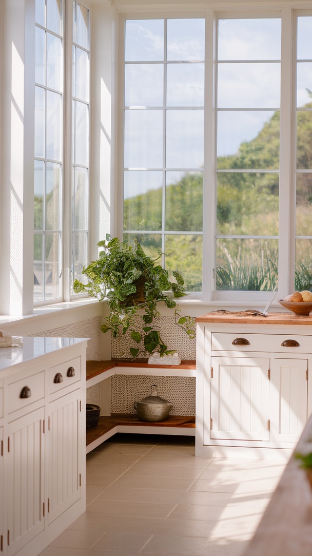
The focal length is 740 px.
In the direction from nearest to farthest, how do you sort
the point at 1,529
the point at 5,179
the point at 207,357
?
the point at 1,529
the point at 5,179
the point at 207,357

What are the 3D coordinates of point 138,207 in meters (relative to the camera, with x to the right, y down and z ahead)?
(-0.14, -0.56, 5.84)

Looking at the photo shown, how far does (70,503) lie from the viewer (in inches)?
148

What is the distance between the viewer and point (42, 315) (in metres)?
4.41

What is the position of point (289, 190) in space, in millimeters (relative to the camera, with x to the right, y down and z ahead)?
(1017, -664, 5608)

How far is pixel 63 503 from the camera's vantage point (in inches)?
143

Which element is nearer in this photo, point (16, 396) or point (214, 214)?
point (16, 396)

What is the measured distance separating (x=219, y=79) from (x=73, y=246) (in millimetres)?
1728

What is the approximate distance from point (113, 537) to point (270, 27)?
154 inches

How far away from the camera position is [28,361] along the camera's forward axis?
10.3 feet

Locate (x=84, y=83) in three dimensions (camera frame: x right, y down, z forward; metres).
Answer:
(-0.54, -1.47, 5.58)

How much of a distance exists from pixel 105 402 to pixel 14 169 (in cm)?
227

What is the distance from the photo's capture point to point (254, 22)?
5631 mm

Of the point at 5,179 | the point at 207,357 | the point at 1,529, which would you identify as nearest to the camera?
the point at 1,529

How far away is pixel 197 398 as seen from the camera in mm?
5120

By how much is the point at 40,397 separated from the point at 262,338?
2091mm

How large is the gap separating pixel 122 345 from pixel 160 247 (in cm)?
83

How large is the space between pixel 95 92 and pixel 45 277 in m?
1.70

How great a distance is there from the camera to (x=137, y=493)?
14.1 feet

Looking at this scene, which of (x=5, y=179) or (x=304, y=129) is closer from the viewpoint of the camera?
(x=5, y=179)

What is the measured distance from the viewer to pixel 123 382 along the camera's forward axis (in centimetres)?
583

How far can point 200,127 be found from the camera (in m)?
5.72
